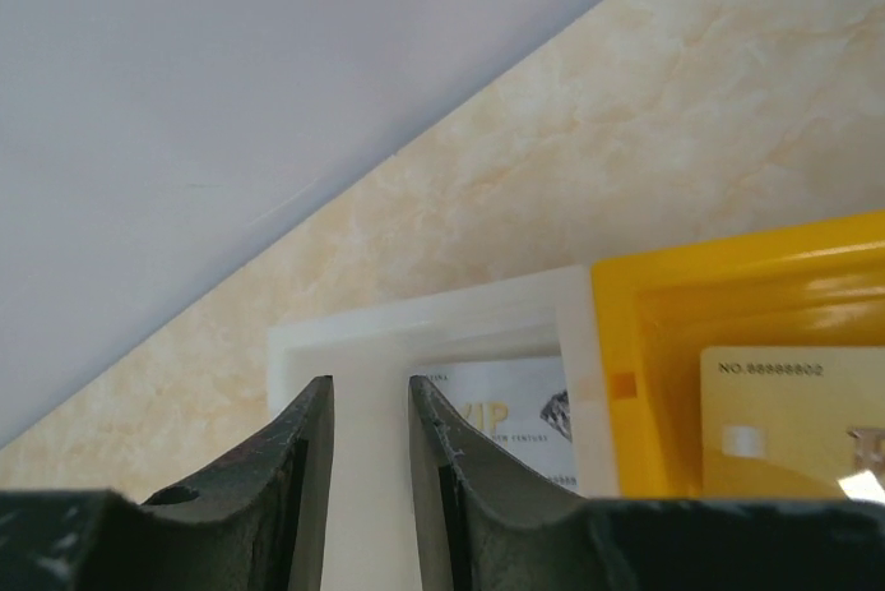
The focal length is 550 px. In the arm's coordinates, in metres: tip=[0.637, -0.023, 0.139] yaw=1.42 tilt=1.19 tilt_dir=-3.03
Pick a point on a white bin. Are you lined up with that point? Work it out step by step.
White bin: pixel (418, 326)
Spot straight below the gripper: (500, 407)
Gap right in the picture ≈ -0.002 m
Gap up in the picture ≈ 0.023 m
Picture right, in the arm's axes = (cos(yaw), sin(yaw)) = (cos(1.42), sin(1.42)) = (0.150, 0.989)
Picture up, in the arm's axes = (-sin(yaw), cos(yaw)) = (-0.989, 0.150)
Move = gap right × picture right + gap up × picture up = -0.002 × (0.150, 0.989) + 0.023 × (-0.989, 0.150) = (-0.023, 0.001) m
Goal = tip + move = (0.637, -0.023) + (-0.023, 0.001) = (0.614, -0.022) m
Distance to move = √((-0.023)² + 0.001²) = 0.023 m
Lined up (within 0.02 m)? 0.023 ≥ 0.02, so no
